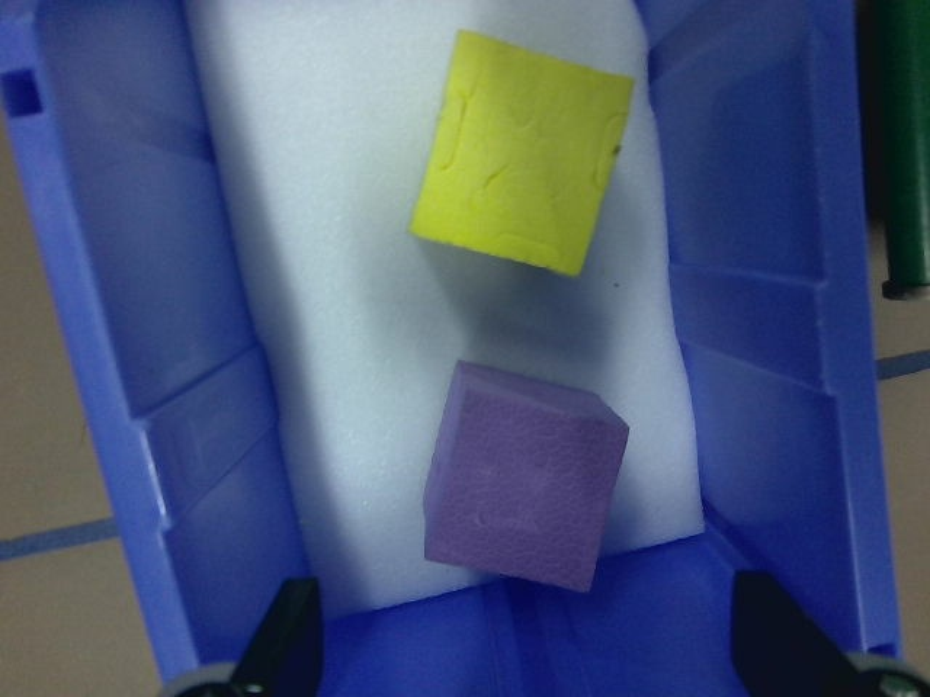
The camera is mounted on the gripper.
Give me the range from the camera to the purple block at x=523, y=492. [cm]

Estimated at 22.8 cm.

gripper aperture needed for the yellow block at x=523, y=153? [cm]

5.6 cm

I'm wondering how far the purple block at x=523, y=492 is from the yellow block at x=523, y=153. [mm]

About 112 mm apart.

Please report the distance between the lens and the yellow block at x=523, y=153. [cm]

Its depth is about 21.0 cm.

